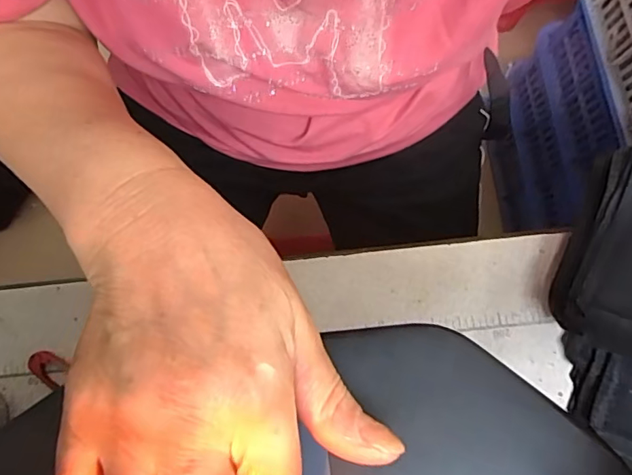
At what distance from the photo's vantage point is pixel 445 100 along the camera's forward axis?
0.46m

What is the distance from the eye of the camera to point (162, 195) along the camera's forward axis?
0.18 meters

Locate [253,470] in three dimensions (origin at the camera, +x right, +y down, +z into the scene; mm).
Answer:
(-21, 72, 164)

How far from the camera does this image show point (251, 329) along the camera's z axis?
0.16m

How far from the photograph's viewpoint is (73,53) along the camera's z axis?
25.9 centimetres

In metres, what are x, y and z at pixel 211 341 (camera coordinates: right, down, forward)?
(-0.034, 0.032, 0.160)

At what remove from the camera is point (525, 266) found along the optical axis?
0.40m

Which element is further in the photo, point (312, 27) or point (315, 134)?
point (315, 134)

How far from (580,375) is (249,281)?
1.002 feet

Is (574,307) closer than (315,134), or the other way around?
(574,307)

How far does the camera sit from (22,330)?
370mm

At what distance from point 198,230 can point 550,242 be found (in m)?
0.32

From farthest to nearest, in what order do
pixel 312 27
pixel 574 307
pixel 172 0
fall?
pixel 574 307, pixel 312 27, pixel 172 0

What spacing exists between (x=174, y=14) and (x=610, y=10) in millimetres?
710

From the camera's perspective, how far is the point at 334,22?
0.28m

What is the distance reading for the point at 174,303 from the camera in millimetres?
166

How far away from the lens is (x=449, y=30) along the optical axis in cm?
25.9

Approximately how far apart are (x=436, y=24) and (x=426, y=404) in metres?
0.19

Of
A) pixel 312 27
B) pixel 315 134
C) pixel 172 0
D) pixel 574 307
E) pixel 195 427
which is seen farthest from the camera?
pixel 315 134

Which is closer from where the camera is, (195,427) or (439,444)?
(195,427)

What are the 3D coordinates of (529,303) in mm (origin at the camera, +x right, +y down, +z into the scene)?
(156, 47, 399)

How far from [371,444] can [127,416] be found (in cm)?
8.2

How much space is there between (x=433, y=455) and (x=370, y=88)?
212 mm
